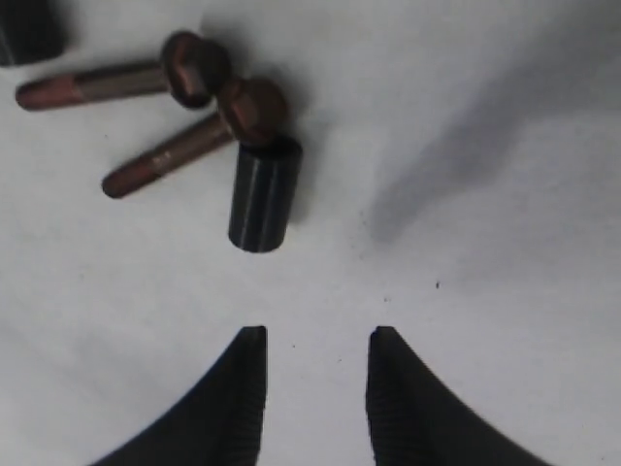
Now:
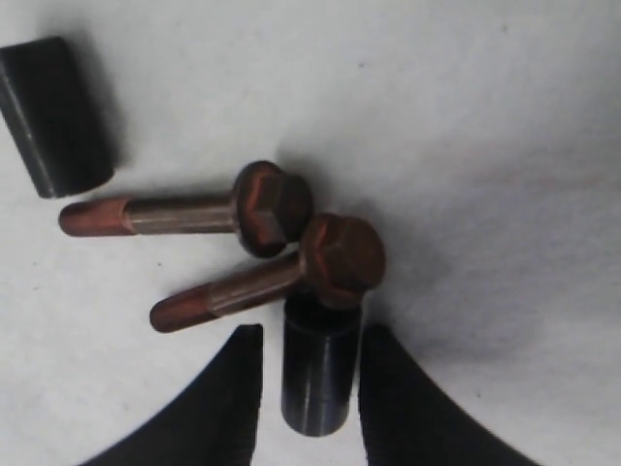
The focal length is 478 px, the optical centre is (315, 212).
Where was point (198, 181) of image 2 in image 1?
[137, 59]
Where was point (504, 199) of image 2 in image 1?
[375, 59]
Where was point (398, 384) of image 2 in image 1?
on the gripper
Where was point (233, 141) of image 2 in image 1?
[164, 20]
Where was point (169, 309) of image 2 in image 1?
[118, 176]
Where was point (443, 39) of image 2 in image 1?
out of view
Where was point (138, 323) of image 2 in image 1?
[93, 201]
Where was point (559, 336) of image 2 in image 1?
[421, 172]
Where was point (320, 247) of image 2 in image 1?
[234, 97]
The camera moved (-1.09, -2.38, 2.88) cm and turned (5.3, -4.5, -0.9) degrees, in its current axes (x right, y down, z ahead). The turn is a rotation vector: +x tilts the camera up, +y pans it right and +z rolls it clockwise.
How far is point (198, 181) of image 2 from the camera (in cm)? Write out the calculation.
In image 1: (137, 59)
Lens distortion: small
Without the rotation = (137, 59) rotated by (-5.3, 4.5, 0.9) degrees = (184, 107)
Shift in y = 107 − 181 = -74 px
Pixels from centre = 107 − 212 = -105 px
Depth = (focal length × move down − pixels from centre × move ahead) / shift = (478 × (-2.38) − (-105) × 2.88) / (-74) = (-1137.64 − (-302.4)) / (-74) = -835.24 / (-74) = 11.3 cm
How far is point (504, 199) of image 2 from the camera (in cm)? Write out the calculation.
In image 1: (375, 59)
Lens distortion: small
Without the rotation = (375, 59) rotated by (-5.3, 4.5, 0.9) degrees = (414, 106)
Shift in y = 106 − 199 = -93 px
Pixels from centre = 106 − 212 = -106 px
Depth = (focal length × move down − pixels from centre × move ahead) / shift = (478 × (-2.38) − (-106) × 2.88) / (-93) = (-1137.64 − (-305.28)) / (-93) = -832.36 / (-93) = 9.0 cm
